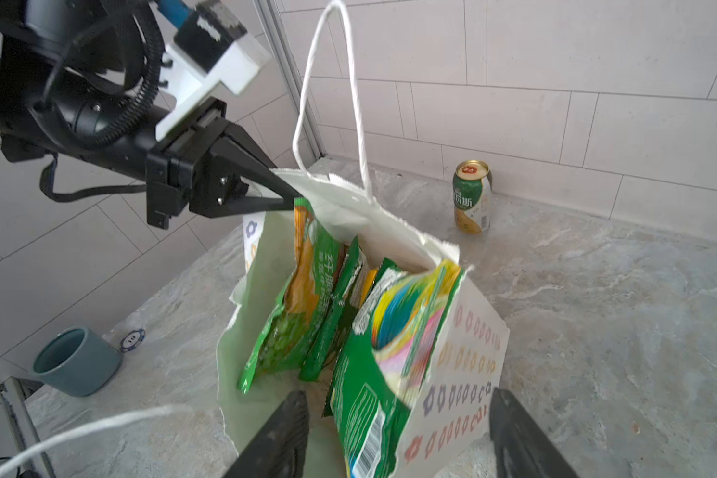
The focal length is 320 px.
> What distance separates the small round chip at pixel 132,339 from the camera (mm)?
Its depth is about 564 millimeters.
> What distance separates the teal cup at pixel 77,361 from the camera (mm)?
Its depth is about 468 millimeters.
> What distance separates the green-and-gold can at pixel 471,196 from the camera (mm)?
Its depth is about 534 millimeters.
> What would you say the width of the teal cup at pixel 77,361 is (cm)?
Around 10.6 centimeters, I'd say.
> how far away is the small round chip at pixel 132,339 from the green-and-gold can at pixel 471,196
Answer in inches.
Approximately 24.7 inches.
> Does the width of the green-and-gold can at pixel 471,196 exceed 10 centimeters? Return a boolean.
False
